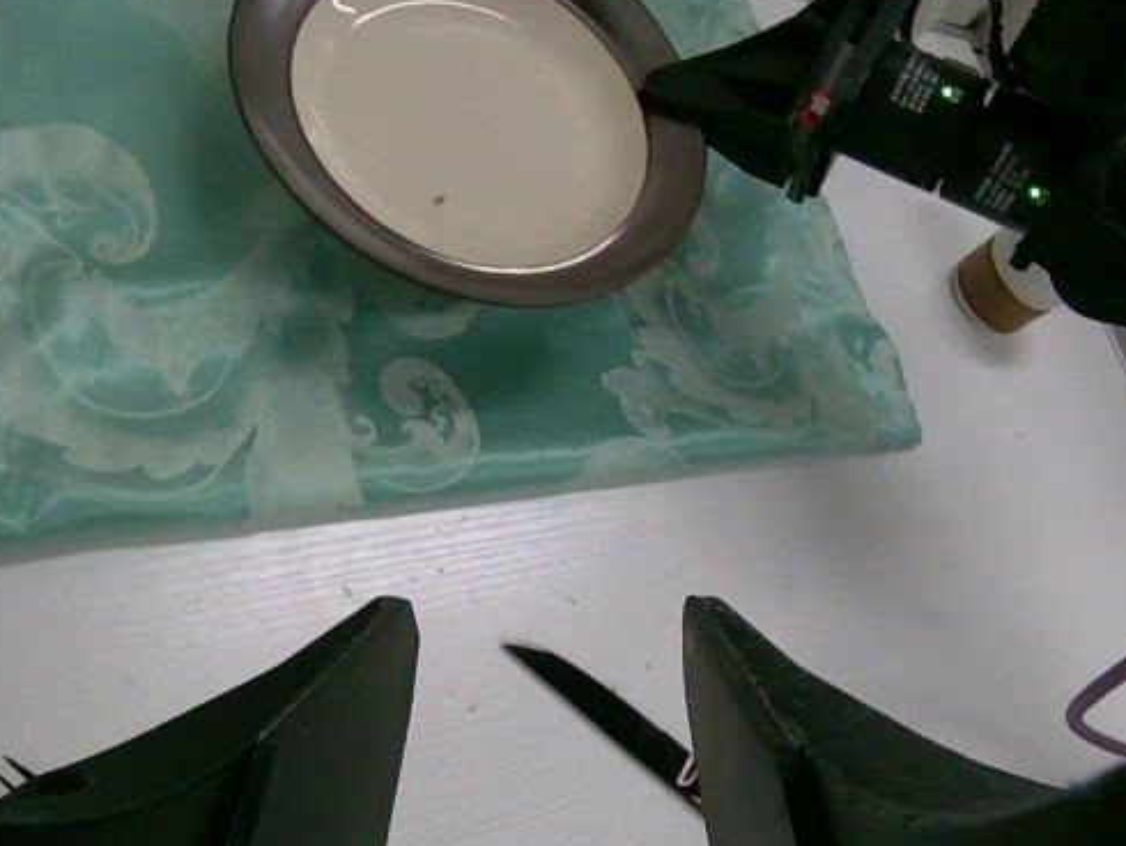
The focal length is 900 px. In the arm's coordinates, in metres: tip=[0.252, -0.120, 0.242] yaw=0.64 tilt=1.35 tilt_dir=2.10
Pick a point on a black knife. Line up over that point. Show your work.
Black knife: at (610, 713)
Where the gripper would land: (295, 788)
Error right in the image ≈ 0.136 m
Error up in the image ≈ 0.041 m
Image right, in the arm's axes = (cos(yaw), sin(yaw)) = (cos(0.64), sin(0.64)) = (0.802, 0.597)
Image up, in the arm's axes = (-sin(yaw), cos(yaw)) = (-0.597, 0.802)
Move = error right · image right + error up · image up = 0.136 · (0.802, 0.597) + 0.041 · (-0.597, 0.802) = (0.085, 0.114) m
New position = tip + move = (0.252, -0.120) + (0.085, 0.114) = (0.337, -0.006) m
Distance to move = √(0.085² + 0.114²) = 0.142 m
Already lined up (within 0.02 m)? 0.142 ≥ 0.02, so no
